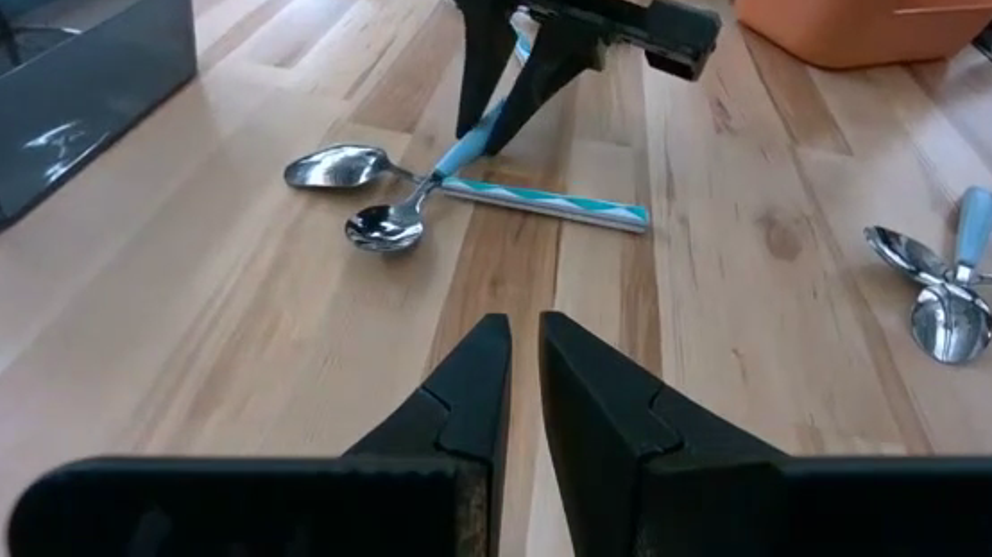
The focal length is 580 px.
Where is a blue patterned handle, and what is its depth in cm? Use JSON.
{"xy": [602, 214], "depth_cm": 27.4}
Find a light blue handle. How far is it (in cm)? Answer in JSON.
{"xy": [980, 201], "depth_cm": 31.4}
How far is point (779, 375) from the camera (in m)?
0.225
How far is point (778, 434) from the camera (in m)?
0.205
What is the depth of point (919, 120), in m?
0.403
